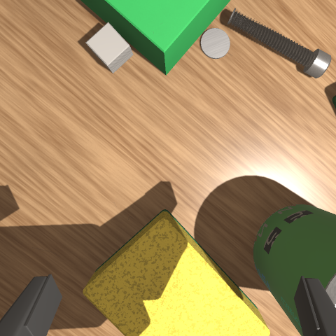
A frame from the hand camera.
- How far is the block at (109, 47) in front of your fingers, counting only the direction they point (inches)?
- 5.5 in forward.
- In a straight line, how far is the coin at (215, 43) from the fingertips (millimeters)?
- 176 mm.
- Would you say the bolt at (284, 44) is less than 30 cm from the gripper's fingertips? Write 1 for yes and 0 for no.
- 1
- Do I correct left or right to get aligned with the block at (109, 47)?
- Left, I think.
